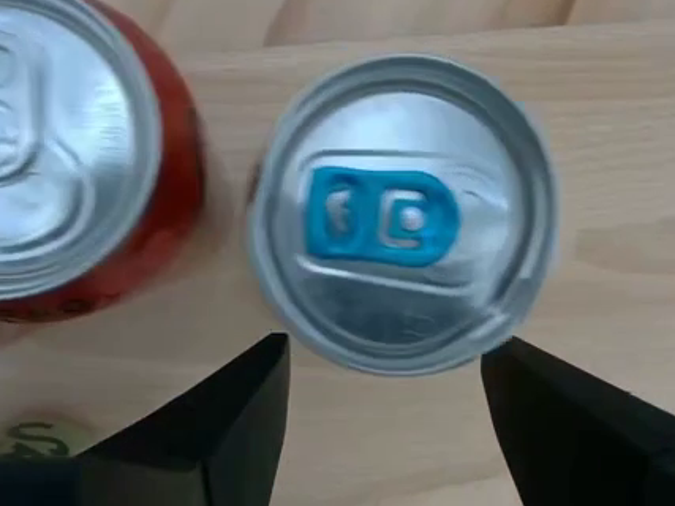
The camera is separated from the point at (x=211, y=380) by 3.2 inches.
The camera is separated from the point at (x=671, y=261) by 9.5 inches.
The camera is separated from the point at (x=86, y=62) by 3.3 inches.
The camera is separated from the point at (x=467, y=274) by 3.4 inches.
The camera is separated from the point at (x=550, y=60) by 8.9 inches.
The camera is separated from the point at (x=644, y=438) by 2.4 inches.
